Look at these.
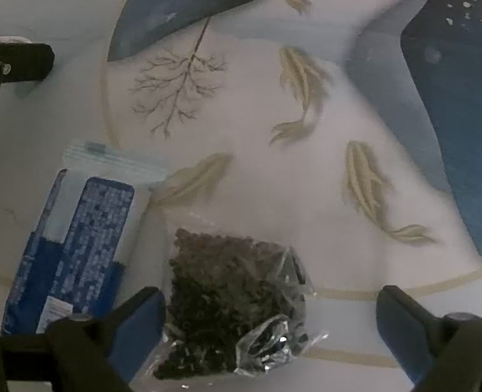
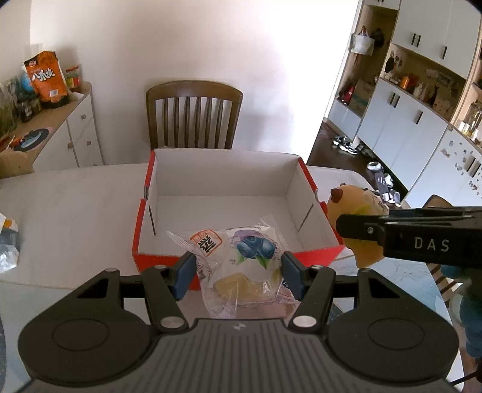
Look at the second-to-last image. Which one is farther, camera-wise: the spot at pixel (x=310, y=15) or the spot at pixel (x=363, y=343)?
The spot at pixel (x=310, y=15).
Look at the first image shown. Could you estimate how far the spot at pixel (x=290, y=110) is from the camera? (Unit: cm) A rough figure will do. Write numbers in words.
Nineteen centimetres.
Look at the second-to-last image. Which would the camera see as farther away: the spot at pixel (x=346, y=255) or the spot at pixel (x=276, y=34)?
The spot at pixel (x=276, y=34).
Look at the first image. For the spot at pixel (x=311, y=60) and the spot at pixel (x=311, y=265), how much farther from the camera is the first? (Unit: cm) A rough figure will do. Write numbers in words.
Three centimetres.
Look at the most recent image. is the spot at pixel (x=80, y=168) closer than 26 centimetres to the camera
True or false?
False.
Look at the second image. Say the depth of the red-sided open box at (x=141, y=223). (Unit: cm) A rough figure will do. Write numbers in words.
Twenty-six centimetres.
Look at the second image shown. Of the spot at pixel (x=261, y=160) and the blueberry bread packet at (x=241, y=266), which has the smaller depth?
The blueberry bread packet at (x=241, y=266).
